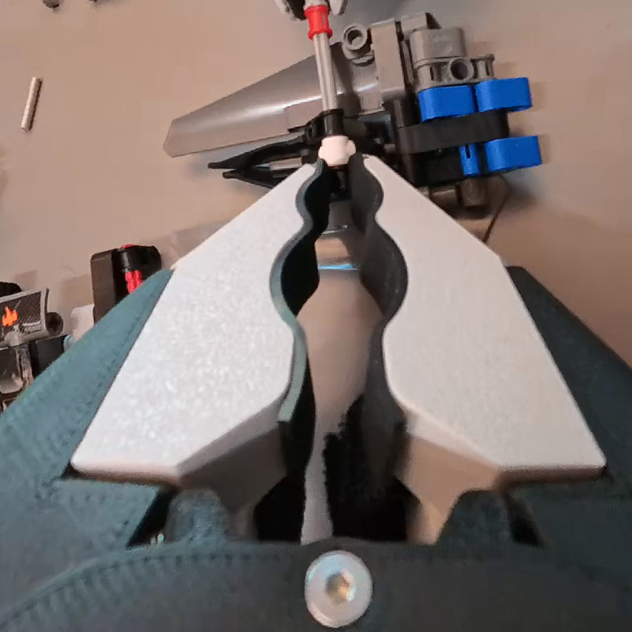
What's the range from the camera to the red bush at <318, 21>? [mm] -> 137 millimeters.
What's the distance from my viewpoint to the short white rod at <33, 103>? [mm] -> 214 millimeters.
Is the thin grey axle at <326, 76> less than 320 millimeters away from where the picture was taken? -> Yep.
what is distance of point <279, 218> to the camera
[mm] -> 105 millimeters.
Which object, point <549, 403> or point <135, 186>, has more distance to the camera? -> Point <135, 186>.
